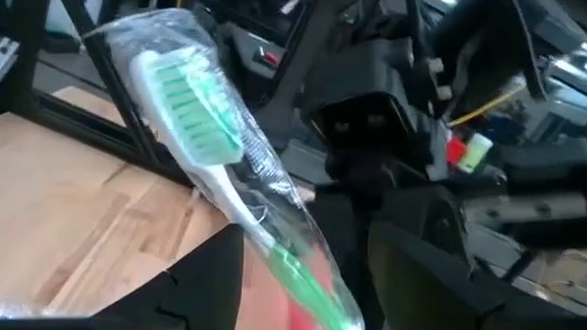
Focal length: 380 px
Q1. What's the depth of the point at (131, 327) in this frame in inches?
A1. Roughly 1.5 in from the viewpoint.

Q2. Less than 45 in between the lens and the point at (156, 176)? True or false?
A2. true

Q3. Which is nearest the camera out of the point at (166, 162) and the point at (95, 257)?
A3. The point at (95, 257) is closer to the camera.

